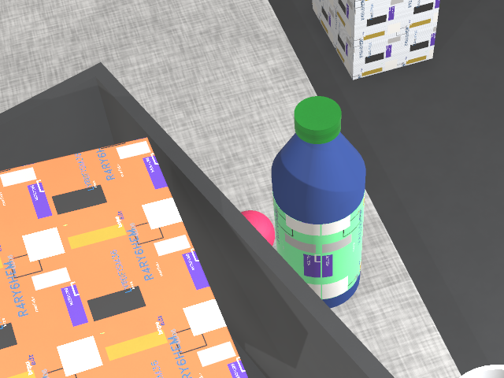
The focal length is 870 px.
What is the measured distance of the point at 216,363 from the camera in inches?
18.20

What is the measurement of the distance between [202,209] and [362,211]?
0.409 feet

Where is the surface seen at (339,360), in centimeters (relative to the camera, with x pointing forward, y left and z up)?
(48.2, -4.8, -9.5)

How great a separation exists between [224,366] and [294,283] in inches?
2.55

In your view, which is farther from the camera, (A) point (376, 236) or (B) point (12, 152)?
(A) point (376, 236)

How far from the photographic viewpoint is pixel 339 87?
6.496 feet

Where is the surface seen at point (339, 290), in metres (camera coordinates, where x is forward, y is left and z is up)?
(0.663, -0.067, -0.077)

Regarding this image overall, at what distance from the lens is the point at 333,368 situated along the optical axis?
497mm

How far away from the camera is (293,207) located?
58.6 cm

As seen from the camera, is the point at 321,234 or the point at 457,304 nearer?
the point at 321,234

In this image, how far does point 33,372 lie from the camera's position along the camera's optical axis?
0.444 metres

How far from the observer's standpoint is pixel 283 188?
1.918 ft

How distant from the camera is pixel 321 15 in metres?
2.090

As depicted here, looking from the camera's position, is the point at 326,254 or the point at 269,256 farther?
the point at 326,254

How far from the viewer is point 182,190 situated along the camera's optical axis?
0.575 metres

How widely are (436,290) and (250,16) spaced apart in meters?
0.887

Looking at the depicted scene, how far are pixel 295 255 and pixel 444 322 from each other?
3.369 ft

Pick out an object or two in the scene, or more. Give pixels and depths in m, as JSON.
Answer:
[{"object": "bottle", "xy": [320, 201], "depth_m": 0.576}]
